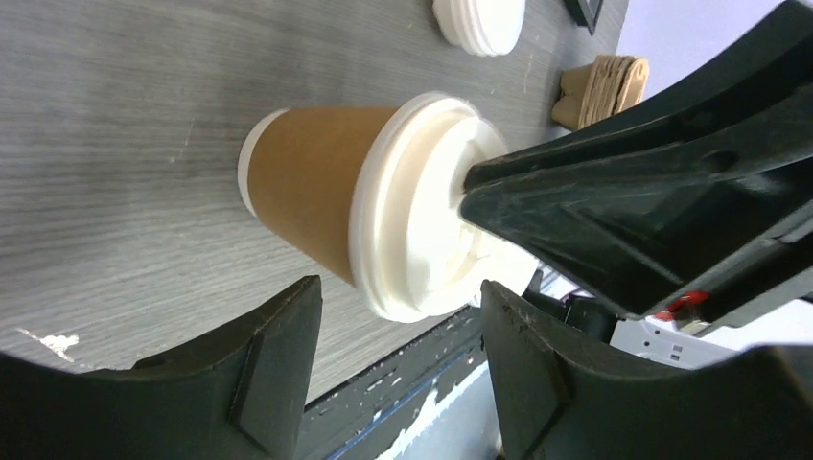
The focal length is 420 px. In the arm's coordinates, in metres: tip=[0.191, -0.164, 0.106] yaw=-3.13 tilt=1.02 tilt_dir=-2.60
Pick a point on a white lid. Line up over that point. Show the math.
White lid: pixel (425, 258)
Spot straight below the gripper: (399, 282)
Gap right in the picture ≈ 0.006 m
Gap up in the picture ≈ 0.009 m
Picture right, in the arm's axes = (cos(yaw), sin(yaw)) = (cos(-3.13), sin(-3.13)) = (-1.000, -0.012)
Picture up, in the arm's axes = (-sin(yaw), cos(yaw)) = (0.012, -1.000)
Move = gap right × picture right + gap up × picture up = 0.006 × (-1.000, -0.012) + 0.009 × (0.012, -1.000) = (-0.006, -0.009) m
Goal = tip + move = (0.191, -0.164) + (-0.006, -0.009) = (0.185, -0.173) m
Distance to move = √((-0.006)² + (-0.009)²) = 0.011 m
Lined up already (within 0.02 m)? 0.011 < 0.02, so yes
